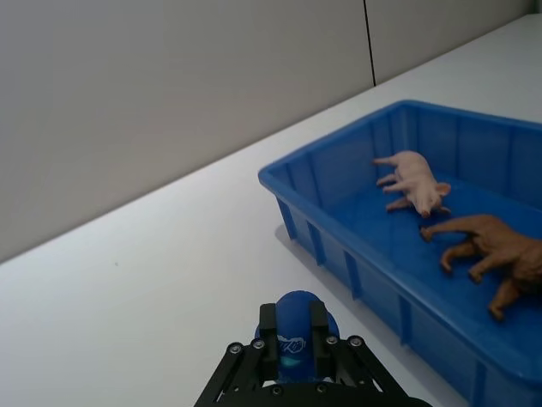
When point (425,212) and the blue ball located at (293,320) are compared by distance to the camera, the closer is the blue ball located at (293,320).
As far as I can tell, point (153,203) is 444 mm from the camera.
The distance from the camera to point (73,233) is 430 mm.
The additional distance from the camera to point (90,258), beyond point (512,282), is 176 mm.
The distance separating point (138,328) and point (444,149) is roughly 309 mm.
From the blue ball located at (293,320) to point (512,282) it is 136 mm.
The image puts point (444,149) at a depth of 310 mm.
